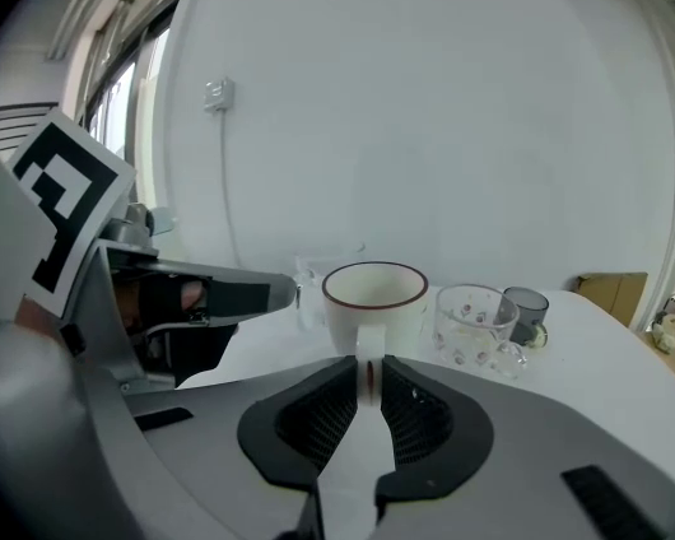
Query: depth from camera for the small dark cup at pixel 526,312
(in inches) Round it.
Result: 5 inches.
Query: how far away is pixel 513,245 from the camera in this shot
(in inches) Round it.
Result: 14 inches.
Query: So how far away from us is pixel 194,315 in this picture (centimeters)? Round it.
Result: 9 centimeters.
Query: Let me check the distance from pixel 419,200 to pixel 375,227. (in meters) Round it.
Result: 0.12 meters.
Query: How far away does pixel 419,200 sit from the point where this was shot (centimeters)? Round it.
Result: 39 centimeters.
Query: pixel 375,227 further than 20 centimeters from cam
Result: Yep.
